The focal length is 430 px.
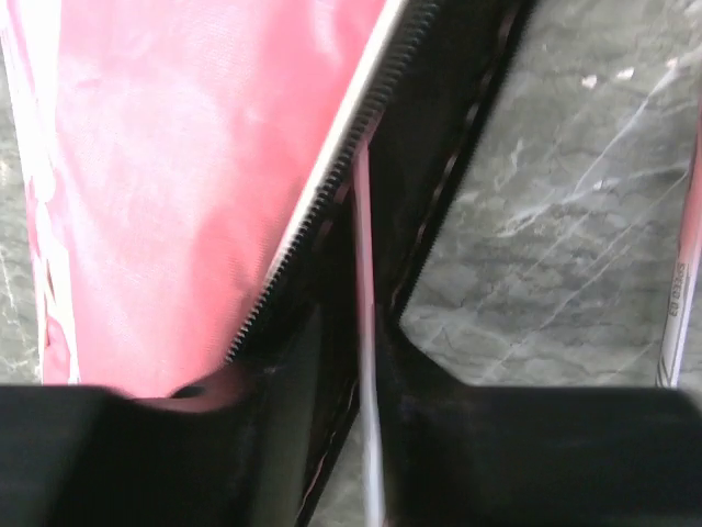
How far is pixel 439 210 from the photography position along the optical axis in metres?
0.174

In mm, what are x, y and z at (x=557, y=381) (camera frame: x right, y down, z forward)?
(84, 51, 181)

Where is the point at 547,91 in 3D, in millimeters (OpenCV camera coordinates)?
(66, -59, 149)

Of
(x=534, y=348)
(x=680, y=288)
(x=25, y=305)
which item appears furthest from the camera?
(x=25, y=305)

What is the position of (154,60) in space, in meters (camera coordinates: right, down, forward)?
(-0.079, -0.077, 0.164)

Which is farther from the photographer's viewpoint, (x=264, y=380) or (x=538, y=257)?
(x=538, y=257)

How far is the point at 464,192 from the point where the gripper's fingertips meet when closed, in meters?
0.068

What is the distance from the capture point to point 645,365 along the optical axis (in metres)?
0.168

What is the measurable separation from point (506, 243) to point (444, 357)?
0.193 feet

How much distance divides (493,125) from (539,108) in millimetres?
16

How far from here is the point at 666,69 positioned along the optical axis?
0.452 ft

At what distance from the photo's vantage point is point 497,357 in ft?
0.609

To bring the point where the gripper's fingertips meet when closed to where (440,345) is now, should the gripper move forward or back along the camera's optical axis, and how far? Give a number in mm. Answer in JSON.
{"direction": "forward", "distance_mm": 43}

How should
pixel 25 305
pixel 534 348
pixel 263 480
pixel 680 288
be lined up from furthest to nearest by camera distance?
1. pixel 25 305
2. pixel 534 348
3. pixel 680 288
4. pixel 263 480

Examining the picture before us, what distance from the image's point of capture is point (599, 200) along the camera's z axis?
155 millimetres

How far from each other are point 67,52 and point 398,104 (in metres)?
0.148

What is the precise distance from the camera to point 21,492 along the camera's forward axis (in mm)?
29

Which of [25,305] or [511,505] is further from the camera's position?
[25,305]

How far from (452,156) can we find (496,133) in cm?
1.8

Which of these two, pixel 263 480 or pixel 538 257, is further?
pixel 538 257

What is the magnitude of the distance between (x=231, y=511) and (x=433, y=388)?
0.038 meters

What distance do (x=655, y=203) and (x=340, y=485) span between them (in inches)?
8.02

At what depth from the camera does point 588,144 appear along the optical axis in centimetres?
15.1

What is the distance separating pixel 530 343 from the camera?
0.179 meters

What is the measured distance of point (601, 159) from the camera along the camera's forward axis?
15.1cm

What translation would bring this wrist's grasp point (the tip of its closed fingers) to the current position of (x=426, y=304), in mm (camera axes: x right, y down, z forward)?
(34, 0, 39)

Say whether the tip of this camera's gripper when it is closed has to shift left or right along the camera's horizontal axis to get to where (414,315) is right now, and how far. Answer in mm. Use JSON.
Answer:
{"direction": "right", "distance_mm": 29}
